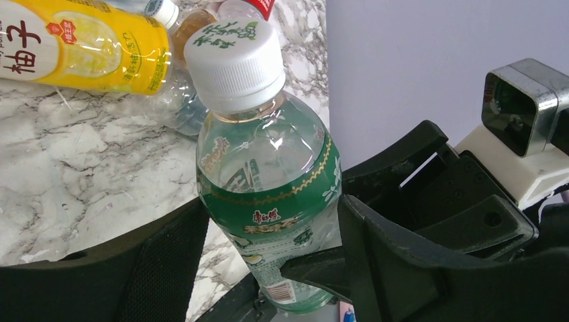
The yellow bottle at x=80, y=45, left of the hand or right of it?
Answer:
left
Would moving the gripper 30 cm in its pointing direction leave it still before the yellow bottle at x=80, y=45? Yes or no?
Answer:
no
